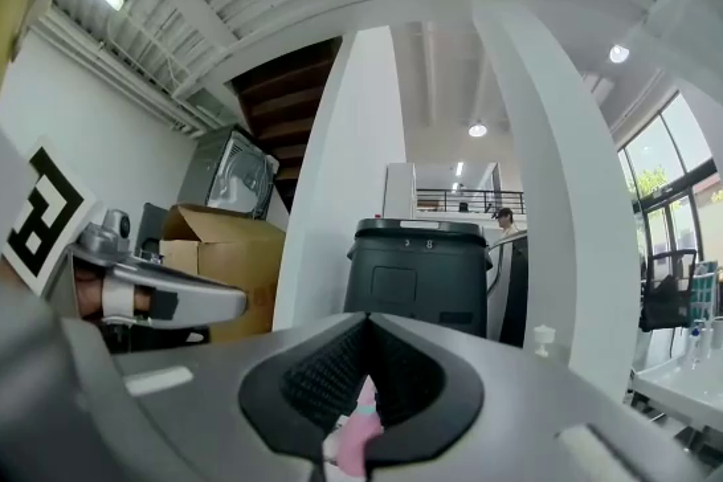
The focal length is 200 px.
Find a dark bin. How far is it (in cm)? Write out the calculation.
Location: (411, 269)
Edges: (351, 270), (485, 280)
Span in pixels = sqrt((485 - 351)^2 + (280 - 270)^2) = 134 px
Physical span: about 49.4 cm
Distance from the camera = focal length * physical span / span in pixels = 200 * 49.4 / 134 = 73.7 cm
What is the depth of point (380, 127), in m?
1.727
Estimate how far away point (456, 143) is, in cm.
564.4
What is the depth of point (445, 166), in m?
5.984
